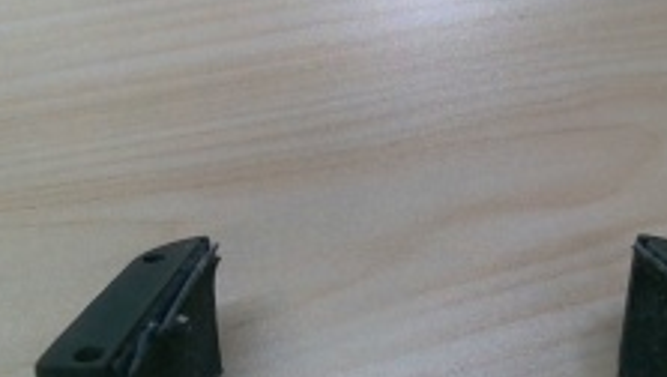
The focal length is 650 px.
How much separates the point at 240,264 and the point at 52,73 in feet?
0.212

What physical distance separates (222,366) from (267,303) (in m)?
0.013

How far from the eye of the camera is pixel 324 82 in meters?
0.141

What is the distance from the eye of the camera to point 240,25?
15.1cm

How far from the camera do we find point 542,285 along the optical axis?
4.39 inches

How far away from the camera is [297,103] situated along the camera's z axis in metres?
0.138

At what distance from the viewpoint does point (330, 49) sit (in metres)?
0.146

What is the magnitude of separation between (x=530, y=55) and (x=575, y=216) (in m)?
0.042

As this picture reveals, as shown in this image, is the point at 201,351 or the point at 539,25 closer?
the point at 201,351

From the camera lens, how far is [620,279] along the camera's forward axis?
0.112m

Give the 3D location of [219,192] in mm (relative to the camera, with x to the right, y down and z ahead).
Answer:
(-21, 1, 125)

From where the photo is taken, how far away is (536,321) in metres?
0.108

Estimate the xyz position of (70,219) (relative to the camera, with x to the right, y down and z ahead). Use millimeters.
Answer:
(-49, 6, 123)

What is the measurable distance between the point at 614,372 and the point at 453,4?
0.090 metres

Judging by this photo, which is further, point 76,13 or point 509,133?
point 76,13

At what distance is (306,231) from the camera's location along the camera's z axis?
12.0cm

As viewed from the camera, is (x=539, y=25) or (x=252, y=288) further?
(x=539, y=25)

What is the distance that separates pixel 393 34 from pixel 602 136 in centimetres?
5.1

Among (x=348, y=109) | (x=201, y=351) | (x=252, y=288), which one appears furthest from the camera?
(x=348, y=109)

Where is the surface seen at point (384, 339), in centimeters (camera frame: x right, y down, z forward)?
(0.9, 2.5, 10.7)

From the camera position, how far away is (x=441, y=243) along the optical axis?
0.117 meters

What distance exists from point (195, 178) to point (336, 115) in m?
0.031

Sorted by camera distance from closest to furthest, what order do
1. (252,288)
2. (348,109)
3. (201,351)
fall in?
(201,351), (252,288), (348,109)
